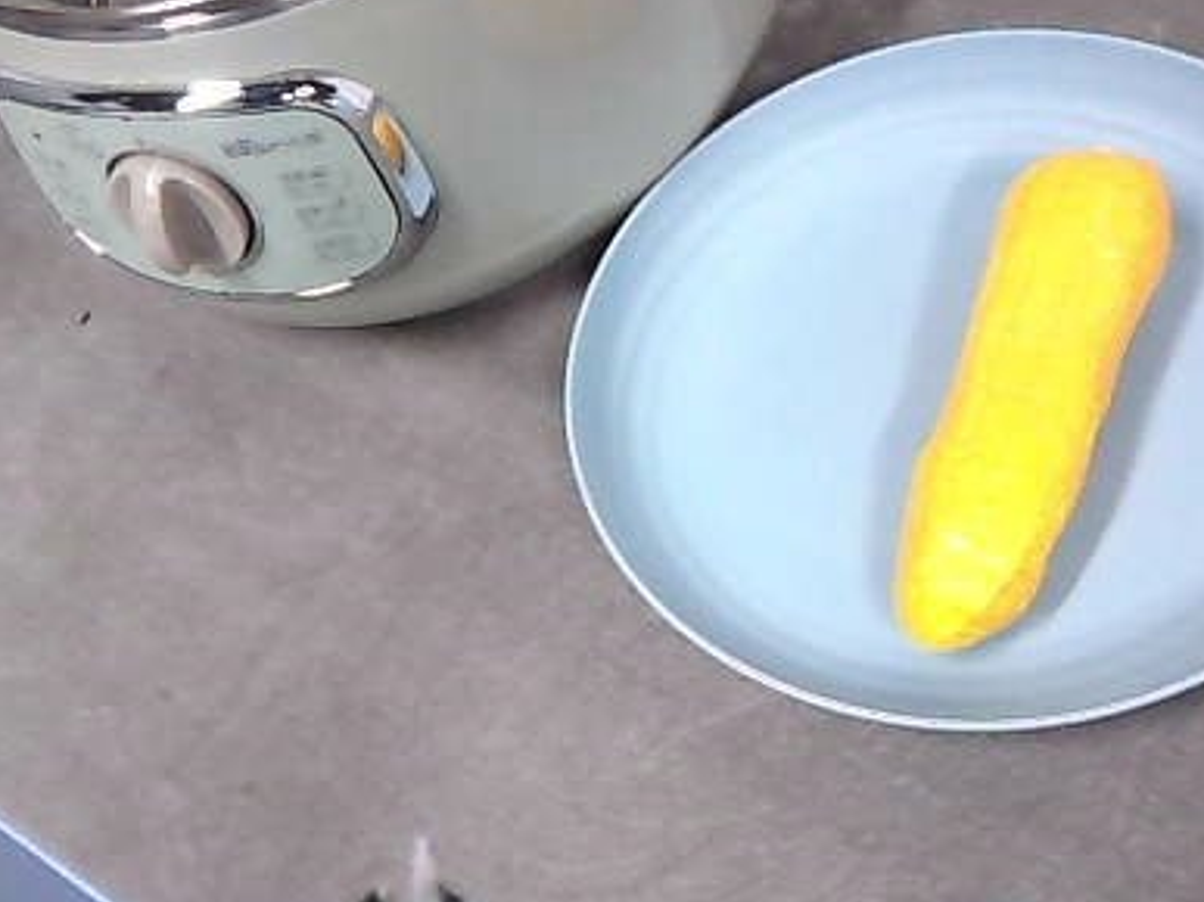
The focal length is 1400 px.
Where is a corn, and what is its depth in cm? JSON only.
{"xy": [1084, 222], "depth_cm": 33.4}
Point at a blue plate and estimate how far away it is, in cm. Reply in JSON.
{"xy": [773, 321], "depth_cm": 39.3}
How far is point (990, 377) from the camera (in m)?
0.332
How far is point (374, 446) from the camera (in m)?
0.424
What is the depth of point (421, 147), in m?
0.351
